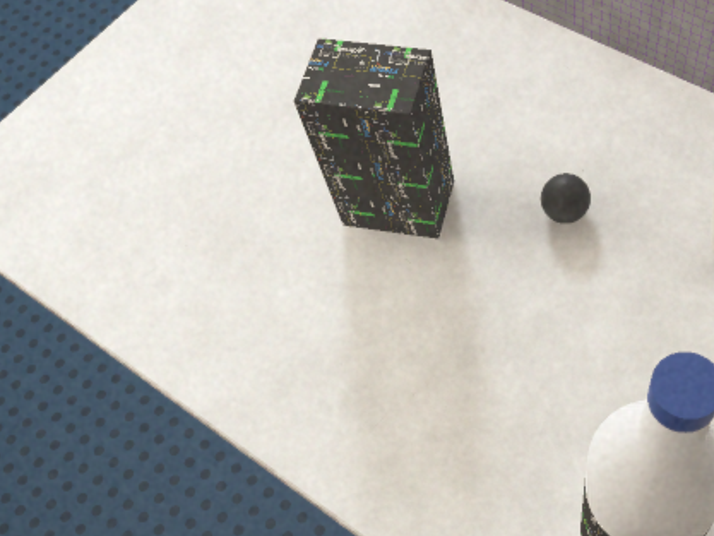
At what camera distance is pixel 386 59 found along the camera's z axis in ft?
2.130

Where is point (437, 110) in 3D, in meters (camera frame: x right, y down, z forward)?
(0.064, -0.124, 0.690)

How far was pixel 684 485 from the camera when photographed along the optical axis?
40.1 cm

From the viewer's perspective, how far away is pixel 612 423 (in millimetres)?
444

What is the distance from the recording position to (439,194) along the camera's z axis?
2.418ft

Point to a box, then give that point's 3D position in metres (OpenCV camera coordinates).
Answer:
[379, 134], at (0.018, -0.098, 0.651)

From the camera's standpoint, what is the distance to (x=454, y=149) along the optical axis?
2.643 feet

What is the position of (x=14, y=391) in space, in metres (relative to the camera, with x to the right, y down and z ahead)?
(-0.660, 0.242, 1.820)

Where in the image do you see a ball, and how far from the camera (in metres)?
(565,197), 0.710 metres

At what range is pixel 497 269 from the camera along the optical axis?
73.4cm

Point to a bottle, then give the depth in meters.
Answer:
[656,476], 0.401 meters

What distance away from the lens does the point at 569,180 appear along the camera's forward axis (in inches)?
28.12

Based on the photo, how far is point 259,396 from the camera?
0.721 m
